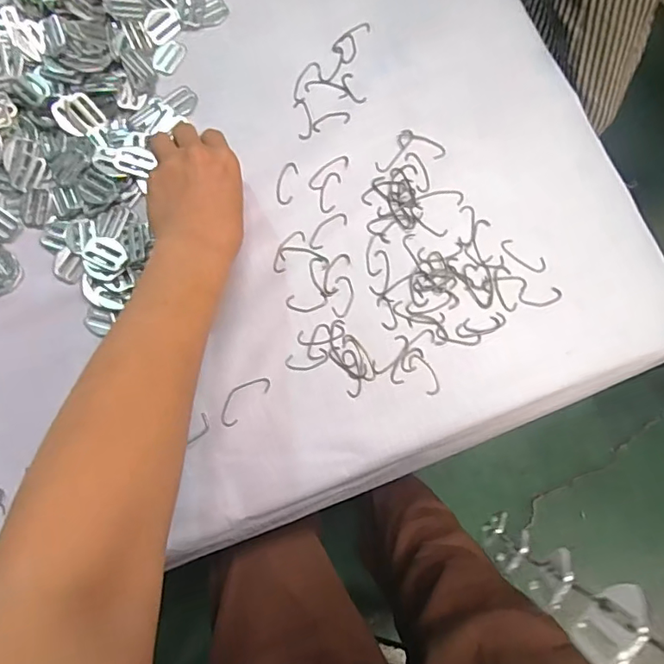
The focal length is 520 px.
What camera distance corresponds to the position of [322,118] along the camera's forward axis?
443 millimetres

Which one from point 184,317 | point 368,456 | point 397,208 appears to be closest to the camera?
point 184,317

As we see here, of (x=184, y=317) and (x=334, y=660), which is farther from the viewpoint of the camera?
(x=334, y=660)

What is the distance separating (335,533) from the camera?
108.7 cm

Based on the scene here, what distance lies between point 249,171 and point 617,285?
0.309 m

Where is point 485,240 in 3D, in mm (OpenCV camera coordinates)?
(124, -74, 420)

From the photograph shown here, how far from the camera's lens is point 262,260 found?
0.416 metres

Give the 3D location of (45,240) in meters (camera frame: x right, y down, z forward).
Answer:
(-0.230, -0.074, 0.418)

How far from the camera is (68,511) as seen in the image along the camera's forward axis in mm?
210

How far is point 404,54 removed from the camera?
453 mm

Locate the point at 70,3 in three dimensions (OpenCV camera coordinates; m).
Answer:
(-0.220, -0.276, 0.437)

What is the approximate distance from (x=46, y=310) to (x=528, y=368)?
374mm

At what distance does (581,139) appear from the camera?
43.5cm

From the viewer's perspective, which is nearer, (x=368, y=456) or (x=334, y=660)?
(x=368, y=456)

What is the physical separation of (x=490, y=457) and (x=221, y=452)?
902 millimetres

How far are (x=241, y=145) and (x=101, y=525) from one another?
0.325 metres

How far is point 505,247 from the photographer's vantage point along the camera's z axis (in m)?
0.419

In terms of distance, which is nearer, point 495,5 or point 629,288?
point 629,288

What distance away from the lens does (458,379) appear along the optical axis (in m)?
0.395

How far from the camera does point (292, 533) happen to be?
0.528 metres

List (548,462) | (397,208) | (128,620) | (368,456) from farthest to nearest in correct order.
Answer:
(548,462) → (397,208) → (368,456) → (128,620)

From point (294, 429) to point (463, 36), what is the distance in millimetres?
366

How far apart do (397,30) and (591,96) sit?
46.4 centimetres
